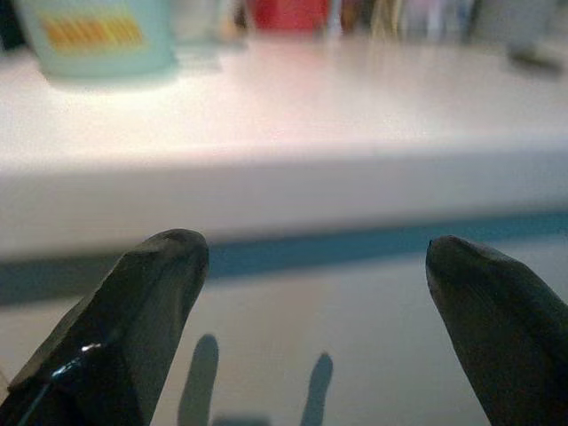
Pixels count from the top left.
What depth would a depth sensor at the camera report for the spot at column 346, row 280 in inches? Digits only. 7.7
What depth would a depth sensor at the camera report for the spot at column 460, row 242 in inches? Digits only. 3.5
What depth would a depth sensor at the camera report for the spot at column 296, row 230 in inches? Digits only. 6.0
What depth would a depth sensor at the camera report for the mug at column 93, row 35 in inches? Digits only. 7.6
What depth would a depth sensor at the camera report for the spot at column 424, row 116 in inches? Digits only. 6.6
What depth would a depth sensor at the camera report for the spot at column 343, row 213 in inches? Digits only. 5.9
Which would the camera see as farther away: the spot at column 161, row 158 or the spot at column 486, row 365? spot at column 161, row 158
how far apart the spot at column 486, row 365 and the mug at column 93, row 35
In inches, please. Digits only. 9.0
